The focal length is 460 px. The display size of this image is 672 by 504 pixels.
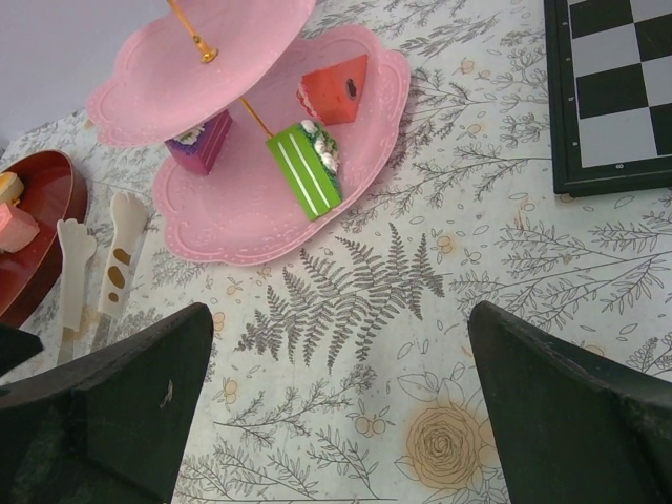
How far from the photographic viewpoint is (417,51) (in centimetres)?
39.9

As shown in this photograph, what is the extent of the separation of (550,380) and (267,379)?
0.797 ft

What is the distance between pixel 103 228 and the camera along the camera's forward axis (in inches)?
19.68

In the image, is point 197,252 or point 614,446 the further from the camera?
point 197,252

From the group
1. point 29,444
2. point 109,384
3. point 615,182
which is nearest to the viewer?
point 29,444

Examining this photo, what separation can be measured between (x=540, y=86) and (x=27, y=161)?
650mm

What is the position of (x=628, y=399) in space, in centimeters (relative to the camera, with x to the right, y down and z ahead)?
(4.5, 2.3, 6.9)

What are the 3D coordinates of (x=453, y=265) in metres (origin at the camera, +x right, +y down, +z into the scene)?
(0.074, 0.008, 0.285)

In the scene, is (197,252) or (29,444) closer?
(29,444)

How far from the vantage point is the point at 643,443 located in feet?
0.207

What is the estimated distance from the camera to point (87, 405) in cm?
7.8

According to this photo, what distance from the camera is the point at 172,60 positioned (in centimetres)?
36.3

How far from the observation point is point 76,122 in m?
0.685

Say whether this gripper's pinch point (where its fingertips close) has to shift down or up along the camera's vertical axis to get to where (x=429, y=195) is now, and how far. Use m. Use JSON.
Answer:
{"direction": "up", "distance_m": 0.059}

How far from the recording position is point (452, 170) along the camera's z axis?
1.052 ft

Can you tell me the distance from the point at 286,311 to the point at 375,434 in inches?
4.36

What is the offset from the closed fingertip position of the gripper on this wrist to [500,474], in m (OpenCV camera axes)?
(0.079, 0.089, 0.070)

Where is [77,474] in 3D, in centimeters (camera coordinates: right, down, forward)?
(-4.3, 3.7, 7.5)

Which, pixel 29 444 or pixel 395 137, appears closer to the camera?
pixel 29 444

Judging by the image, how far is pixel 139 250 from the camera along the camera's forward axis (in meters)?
0.449

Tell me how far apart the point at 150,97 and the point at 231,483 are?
0.926ft

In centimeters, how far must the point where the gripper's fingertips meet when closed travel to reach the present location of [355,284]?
16.3

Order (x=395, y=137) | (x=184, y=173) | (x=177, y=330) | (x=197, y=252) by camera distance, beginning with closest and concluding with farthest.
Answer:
(x=177, y=330) < (x=395, y=137) < (x=197, y=252) < (x=184, y=173)

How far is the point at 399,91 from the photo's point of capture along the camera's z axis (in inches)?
14.02

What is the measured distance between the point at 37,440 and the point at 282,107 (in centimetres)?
41.1

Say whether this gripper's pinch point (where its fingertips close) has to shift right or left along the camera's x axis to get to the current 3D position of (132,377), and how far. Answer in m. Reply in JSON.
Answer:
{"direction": "left", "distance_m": 0.044}

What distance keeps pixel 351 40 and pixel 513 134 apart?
194 mm
